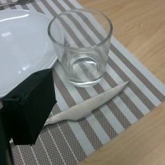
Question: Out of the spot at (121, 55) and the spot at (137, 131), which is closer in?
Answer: The spot at (137, 131).

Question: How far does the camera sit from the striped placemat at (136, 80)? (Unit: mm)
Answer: 225 mm.

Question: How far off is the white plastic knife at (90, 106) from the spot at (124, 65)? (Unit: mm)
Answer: 95 mm.

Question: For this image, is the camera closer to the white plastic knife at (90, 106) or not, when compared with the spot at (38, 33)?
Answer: Yep.

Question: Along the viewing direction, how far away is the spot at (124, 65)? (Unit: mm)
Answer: 244 mm.

